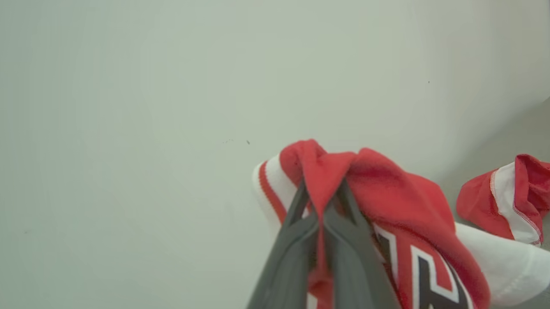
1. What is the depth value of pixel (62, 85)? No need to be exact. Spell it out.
nineteen inches
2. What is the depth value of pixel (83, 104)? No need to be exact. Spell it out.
twenty inches
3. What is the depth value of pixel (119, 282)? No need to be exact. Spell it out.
twenty-one inches
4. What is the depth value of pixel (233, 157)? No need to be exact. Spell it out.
twenty-four inches
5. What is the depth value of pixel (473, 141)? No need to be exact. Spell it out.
thirty-seven inches
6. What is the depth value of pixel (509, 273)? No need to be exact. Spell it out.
six inches
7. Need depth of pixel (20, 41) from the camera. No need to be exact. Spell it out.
eighteen inches
